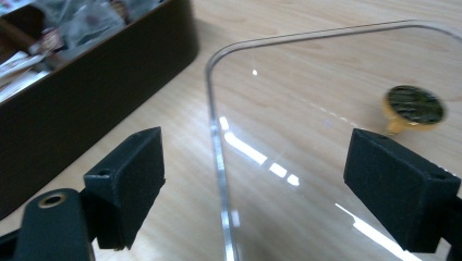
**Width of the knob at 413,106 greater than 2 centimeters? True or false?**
true

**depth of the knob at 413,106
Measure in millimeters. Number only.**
142

